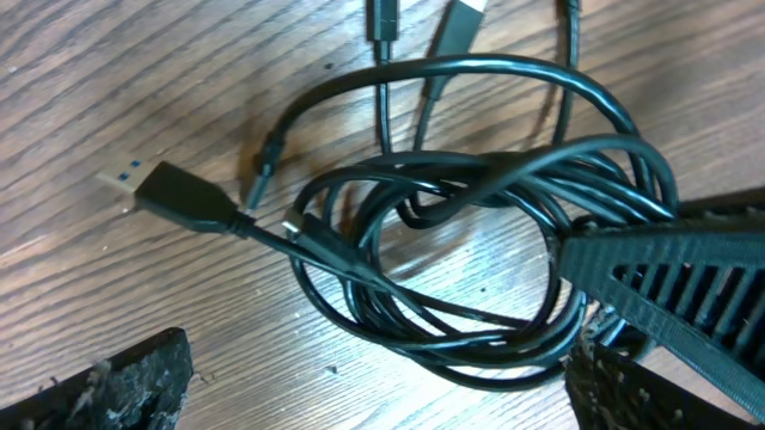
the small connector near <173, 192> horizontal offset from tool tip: left by 6.8 cm
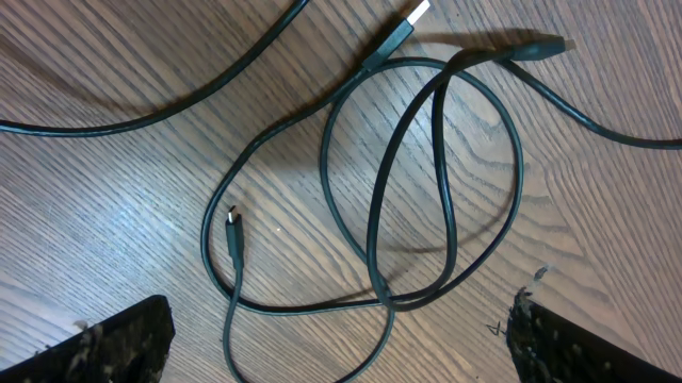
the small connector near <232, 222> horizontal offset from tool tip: left by 6.3 cm
